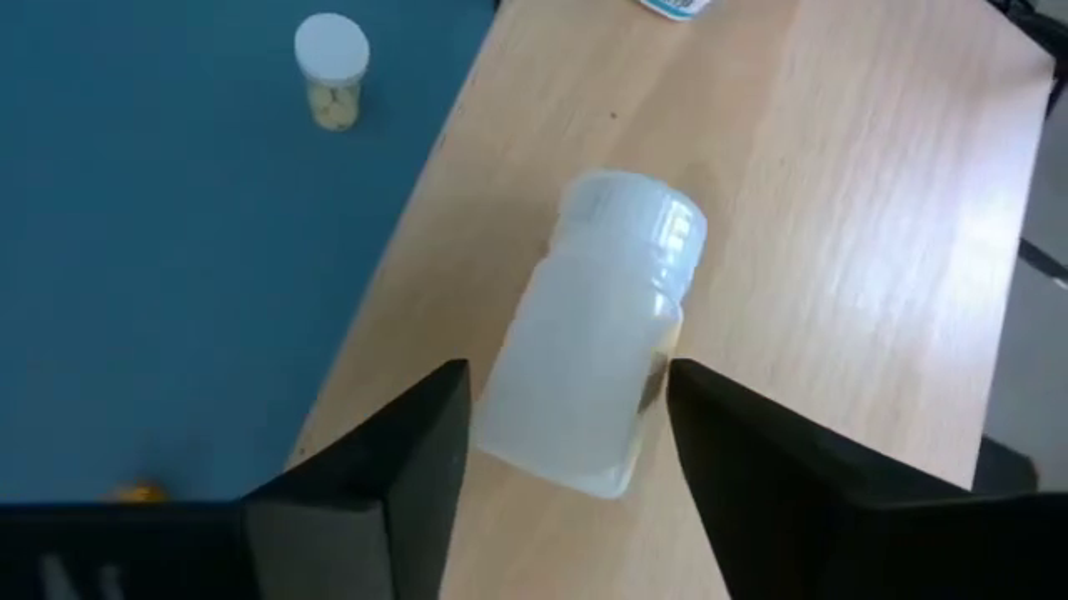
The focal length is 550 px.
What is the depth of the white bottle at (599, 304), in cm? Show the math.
Real size ≈ 6.1 cm
Opposite edges: (542, 478), (643, 175)
Size in pixels = √((643 − 542)² + (478 − 175)²) = 319 px
Distance = focal length × real size / size in pixels = 550 × 6.1 / 319 = 10.5 cm
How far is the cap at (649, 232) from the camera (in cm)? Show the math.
Real size ≈ 3.0 cm
Opposite edges: (566, 192), (700, 256)
Size in pixels = √((700 − 566)² + (256 − 192)²) = 148 px
Distance = focal length × real size / size in pixels = 550 × 3.0 / 148 = 11.1 cm
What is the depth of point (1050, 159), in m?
1.72
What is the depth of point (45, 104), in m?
0.22
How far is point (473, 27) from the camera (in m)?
0.29
